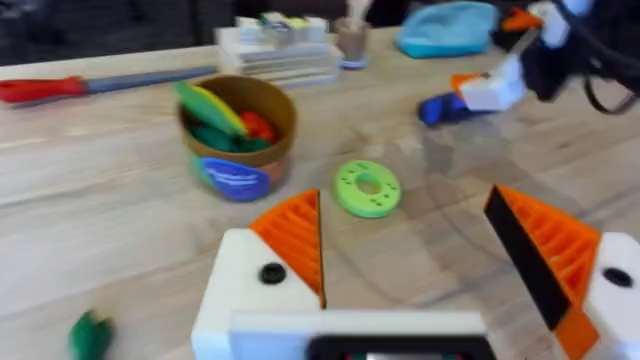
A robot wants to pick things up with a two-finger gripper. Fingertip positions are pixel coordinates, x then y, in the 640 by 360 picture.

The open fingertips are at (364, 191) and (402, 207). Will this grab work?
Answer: Yes

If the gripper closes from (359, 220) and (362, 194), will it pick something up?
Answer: Yes

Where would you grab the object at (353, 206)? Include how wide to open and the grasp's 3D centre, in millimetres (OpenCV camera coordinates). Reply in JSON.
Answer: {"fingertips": [[364, 187], [367, 229]], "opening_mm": 67, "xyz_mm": [65, 32, 483]}

